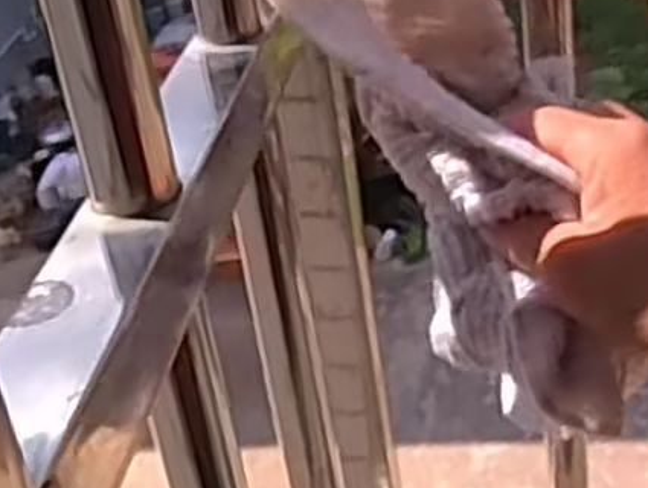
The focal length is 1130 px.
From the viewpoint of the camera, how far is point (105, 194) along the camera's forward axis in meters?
0.259

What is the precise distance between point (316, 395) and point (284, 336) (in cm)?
3.2

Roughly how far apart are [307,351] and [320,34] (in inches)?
4.64

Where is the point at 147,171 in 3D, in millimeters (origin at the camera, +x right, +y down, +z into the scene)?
(-40, -17, 263)

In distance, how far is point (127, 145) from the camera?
257 mm

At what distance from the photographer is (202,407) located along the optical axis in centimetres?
29.6

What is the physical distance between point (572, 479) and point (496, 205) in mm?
240

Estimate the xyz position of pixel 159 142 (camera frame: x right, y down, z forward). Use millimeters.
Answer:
(-38, -23, 262)

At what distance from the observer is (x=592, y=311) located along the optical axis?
358 mm

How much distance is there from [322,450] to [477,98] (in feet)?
0.480

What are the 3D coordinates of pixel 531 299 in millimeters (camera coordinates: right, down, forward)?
(70, 19, 379)

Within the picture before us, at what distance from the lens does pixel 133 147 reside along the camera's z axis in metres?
0.258

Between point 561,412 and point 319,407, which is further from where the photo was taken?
point 319,407

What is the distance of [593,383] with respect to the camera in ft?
1.221

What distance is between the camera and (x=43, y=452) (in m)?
0.191

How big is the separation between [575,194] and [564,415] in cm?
7.3

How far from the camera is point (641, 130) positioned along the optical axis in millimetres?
359

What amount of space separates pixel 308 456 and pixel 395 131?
0.422ft

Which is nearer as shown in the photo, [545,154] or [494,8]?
[545,154]

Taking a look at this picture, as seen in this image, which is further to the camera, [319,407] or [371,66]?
[319,407]

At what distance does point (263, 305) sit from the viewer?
0.403 metres
